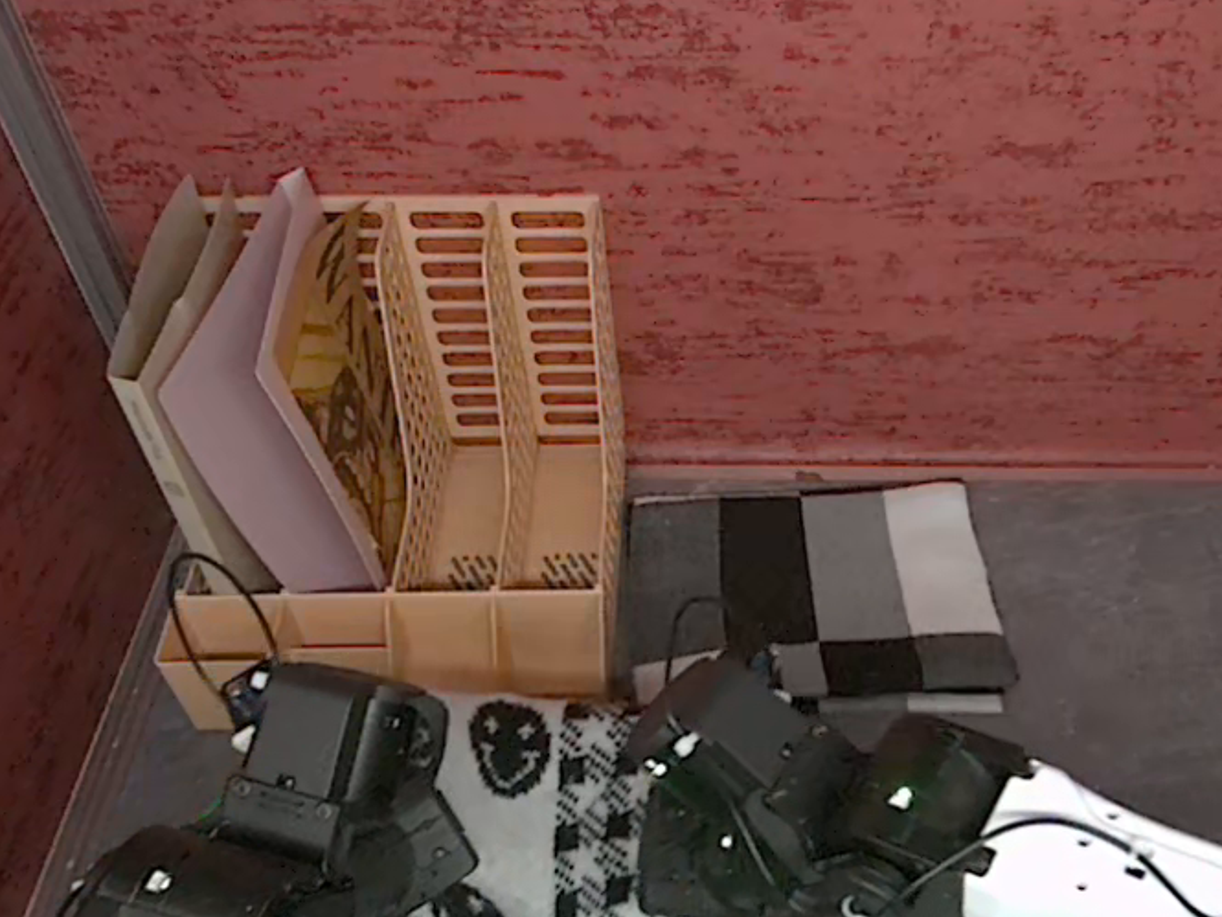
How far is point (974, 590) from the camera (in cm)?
112.9
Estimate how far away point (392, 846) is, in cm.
64.2
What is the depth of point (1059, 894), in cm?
50.9
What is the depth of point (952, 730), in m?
0.566
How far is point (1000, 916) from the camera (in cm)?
50.7
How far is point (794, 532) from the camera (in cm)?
115.9
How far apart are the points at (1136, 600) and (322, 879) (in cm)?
78.8
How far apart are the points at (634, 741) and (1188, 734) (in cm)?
62.1
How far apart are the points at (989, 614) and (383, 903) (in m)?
0.631
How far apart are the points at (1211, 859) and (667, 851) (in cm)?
27.8
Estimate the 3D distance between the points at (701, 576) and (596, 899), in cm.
41.7
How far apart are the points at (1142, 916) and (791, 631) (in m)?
0.623
